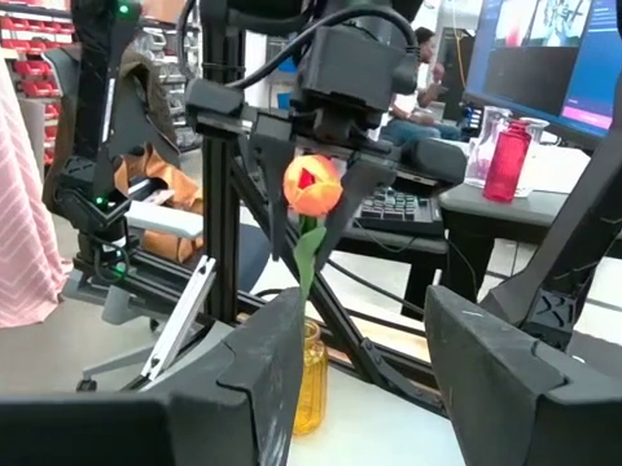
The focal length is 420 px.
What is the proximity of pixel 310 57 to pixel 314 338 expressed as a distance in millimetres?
278

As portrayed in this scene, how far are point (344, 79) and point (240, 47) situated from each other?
244 millimetres

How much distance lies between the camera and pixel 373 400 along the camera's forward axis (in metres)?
0.473

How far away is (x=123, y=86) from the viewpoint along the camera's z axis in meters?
1.233

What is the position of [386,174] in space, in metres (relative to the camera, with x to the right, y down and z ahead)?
(0.050, -0.039, 0.275)

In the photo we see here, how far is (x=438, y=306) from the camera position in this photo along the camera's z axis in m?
0.101

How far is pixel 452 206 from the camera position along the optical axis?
0.722 metres

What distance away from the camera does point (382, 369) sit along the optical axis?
1.555 ft

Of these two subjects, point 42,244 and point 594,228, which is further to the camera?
point 42,244

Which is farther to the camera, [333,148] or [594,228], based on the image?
[594,228]

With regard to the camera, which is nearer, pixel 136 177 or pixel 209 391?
pixel 209 391

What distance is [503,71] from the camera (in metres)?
0.944

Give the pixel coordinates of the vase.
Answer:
(310, 376)

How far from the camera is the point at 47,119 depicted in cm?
261.1

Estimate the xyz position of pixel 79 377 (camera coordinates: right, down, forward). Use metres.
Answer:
(-0.836, 0.523, 1.523)

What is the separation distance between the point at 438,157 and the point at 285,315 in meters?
0.219

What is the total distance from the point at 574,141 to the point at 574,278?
0.410 metres

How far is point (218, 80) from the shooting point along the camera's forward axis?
0.433m
